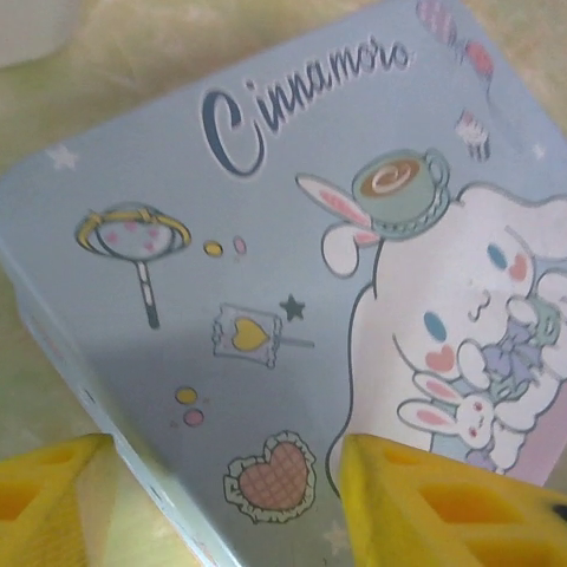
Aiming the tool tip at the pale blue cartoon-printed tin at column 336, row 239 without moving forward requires 2.6cm to the right and 2.7cm up.
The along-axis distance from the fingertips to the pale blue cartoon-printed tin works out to 3.5cm.
